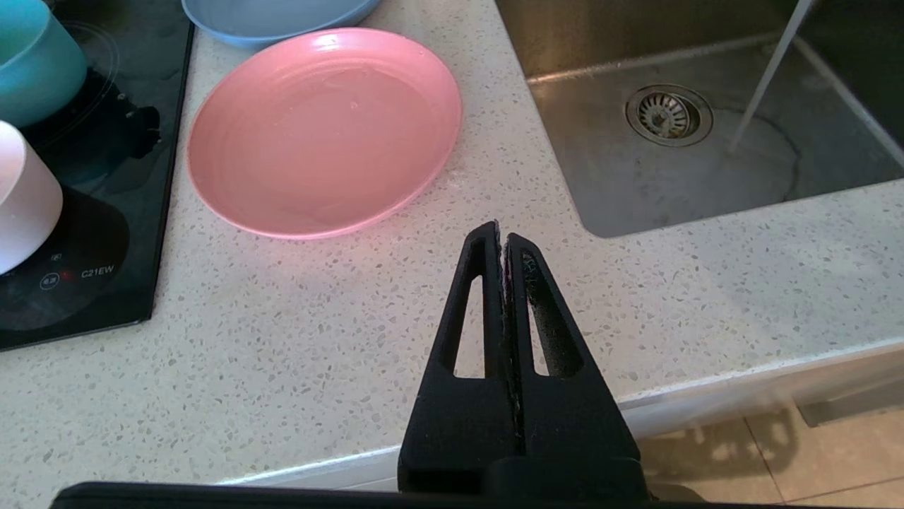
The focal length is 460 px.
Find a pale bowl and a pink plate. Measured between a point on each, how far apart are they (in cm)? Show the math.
Pale bowl: at (21, 197), depth ≈ 30.7 cm
Pink plate: at (322, 131), depth ≈ 36.4 cm
Gap in the image plane ≈ 19.8 cm
Depth gap = 36.4 - 30.7 = 5.7 cm
Total distance = √(gap in the image plane² + depth gap²) = √(19.8² + 5.7²) = 20.6 cm
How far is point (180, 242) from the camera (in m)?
0.321
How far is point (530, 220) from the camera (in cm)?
30.4
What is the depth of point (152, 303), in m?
0.298
